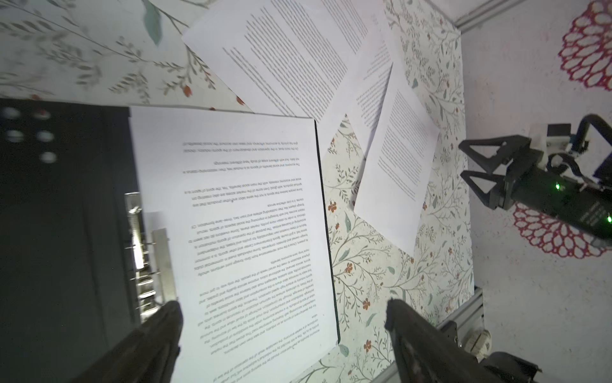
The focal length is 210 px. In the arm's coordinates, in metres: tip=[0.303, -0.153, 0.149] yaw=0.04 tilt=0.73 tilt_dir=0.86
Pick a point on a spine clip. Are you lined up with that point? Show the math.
Spine clip: pixel (146, 251)
Spot straight below the gripper: (209, 249)
Error right in the image ≈ -0.054 m
Error up in the image ≈ 0.005 m
Image right, in the arm's axes = (cos(yaw), sin(yaw)) = (cos(0.04), sin(0.04)) = (0.999, 0.040)
Image up, in the arm's axes = (-sin(yaw), cos(yaw)) = (-0.040, 0.999)
Move = error right × image right + error up × image up = -0.054 × (0.999, 0.040) + 0.005 × (-0.040, 0.999) = (-0.054, 0.003) m
Goal = tip + move = (0.303, -0.153) + (-0.054, 0.003) = (0.249, -0.150) m
Length of the move = √((-0.054)² + 0.003²) = 0.054 m
Lined up (within 0.02 m)? 0.054 ≥ 0.02, so no
